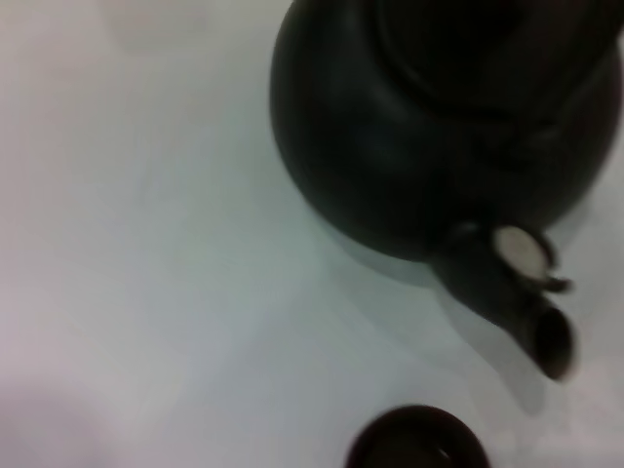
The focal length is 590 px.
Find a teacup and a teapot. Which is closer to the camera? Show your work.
Teacup: pixel (416, 445), depth ≈ 23.0 cm
Teapot: pixel (439, 128), depth ≈ 18.2 cm
Comparison: 18.2 < 23.0
Answer: teapot
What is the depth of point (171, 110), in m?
0.274
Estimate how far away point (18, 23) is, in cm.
27.9
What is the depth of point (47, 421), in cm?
22.5
